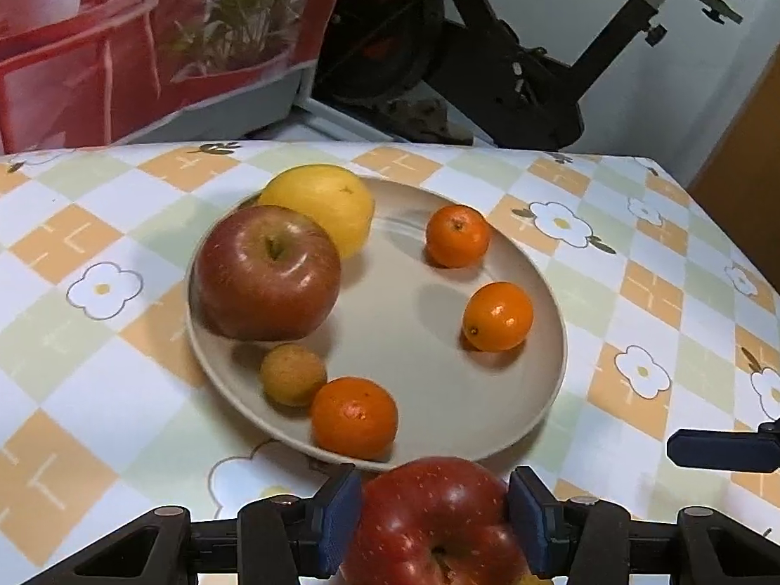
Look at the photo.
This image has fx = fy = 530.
Would a gripper moving from the red apple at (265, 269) to the small orange fruit at (499, 313) need to go leftward in the frame?

No

Looking at a see-through print of this image from the printed side, is the red apple to the left or right of the small orange fruit at (499, 313)?

Left

